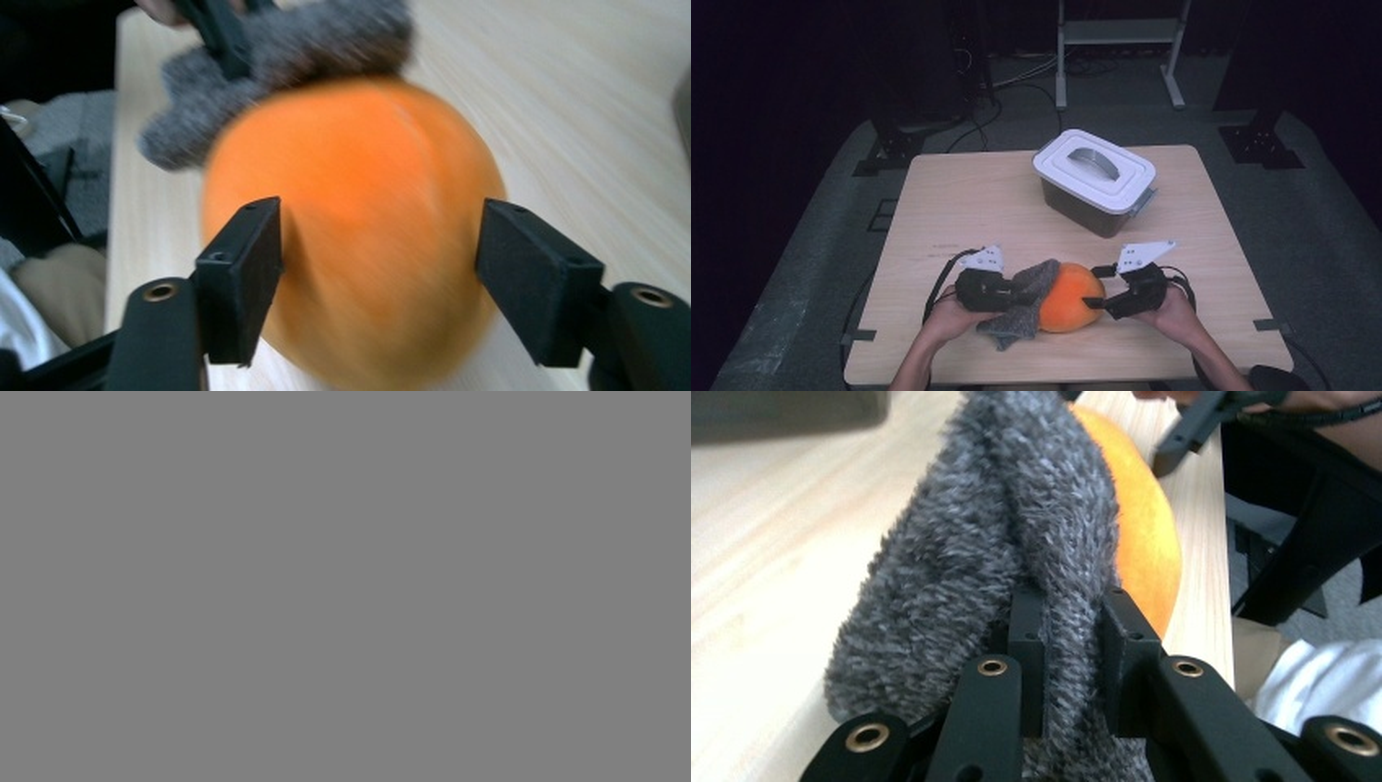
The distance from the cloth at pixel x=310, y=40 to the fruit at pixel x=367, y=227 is 7.9 centimeters.
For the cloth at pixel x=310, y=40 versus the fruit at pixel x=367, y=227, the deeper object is the cloth.
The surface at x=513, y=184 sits 22.3 centimeters from the camera.
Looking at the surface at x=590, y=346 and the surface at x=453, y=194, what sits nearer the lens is the surface at x=590, y=346.
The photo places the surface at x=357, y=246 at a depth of 11.1 centimeters.
